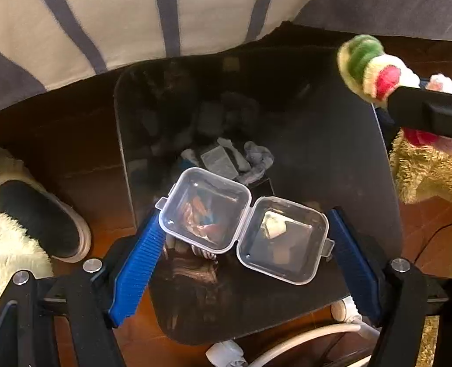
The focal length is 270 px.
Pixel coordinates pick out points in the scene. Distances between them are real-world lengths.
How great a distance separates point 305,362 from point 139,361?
0.29 meters

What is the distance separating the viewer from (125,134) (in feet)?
0.53

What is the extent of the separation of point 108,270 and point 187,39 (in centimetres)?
13.5

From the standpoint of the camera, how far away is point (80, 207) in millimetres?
365

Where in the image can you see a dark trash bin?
(334, 145)

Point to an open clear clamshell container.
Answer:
(203, 210)

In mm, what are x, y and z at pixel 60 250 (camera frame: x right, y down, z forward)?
(-222, 98, 306)

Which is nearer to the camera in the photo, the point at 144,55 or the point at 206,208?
the point at 206,208

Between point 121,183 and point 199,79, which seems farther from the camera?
point 121,183

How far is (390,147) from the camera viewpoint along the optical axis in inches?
13.06

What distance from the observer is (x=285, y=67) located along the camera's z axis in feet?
0.61

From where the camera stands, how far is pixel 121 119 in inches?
6.32

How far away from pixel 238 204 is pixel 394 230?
0.492 ft

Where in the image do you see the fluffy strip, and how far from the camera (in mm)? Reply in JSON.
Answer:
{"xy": [365, 66], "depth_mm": 107}

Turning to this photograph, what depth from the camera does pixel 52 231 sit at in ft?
0.97

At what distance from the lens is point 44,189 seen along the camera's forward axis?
0.34 m

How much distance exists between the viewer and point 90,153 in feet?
1.21

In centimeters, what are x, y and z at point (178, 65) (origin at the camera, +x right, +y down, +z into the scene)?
(-3.4, -8.1, 17.4)

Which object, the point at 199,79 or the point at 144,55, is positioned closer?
the point at 144,55

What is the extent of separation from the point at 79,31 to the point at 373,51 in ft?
0.50
